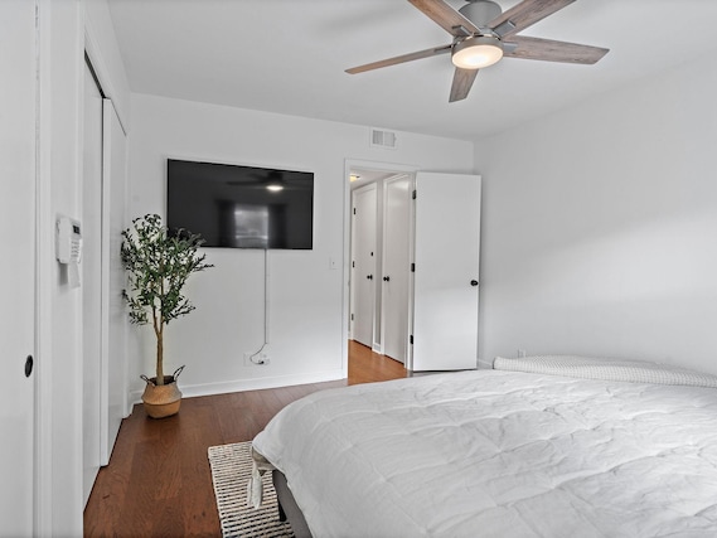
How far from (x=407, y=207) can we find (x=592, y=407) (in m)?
3.23

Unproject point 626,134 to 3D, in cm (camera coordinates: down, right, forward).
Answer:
(-100, 199, 309)

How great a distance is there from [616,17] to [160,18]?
2476 millimetres

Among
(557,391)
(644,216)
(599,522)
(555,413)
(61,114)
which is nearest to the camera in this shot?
(599,522)

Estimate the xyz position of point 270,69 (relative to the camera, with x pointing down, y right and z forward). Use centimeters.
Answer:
(-139, -62, 280)

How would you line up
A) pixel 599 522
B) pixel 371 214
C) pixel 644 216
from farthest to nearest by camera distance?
pixel 371 214, pixel 644 216, pixel 599 522

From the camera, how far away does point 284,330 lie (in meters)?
3.71

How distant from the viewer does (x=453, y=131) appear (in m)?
4.23

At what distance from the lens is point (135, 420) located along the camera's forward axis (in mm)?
2831

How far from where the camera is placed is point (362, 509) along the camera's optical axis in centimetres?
99

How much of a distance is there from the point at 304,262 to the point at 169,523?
2.40 m

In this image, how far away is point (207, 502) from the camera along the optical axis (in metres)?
1.89

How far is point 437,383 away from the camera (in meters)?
1.82

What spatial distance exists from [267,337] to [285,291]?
17.4 inches

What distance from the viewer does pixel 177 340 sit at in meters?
3.30

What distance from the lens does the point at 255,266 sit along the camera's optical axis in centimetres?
360

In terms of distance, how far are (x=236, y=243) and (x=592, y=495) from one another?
307 cm

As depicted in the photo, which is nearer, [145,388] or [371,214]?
[145,388]

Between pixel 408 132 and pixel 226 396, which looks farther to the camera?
pixel 408 132

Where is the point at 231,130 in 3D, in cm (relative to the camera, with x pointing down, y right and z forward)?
(-121, -112, 348)

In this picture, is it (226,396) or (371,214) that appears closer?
(226,396)

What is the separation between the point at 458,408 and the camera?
152 cm

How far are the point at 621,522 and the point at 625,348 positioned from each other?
8.65 feet
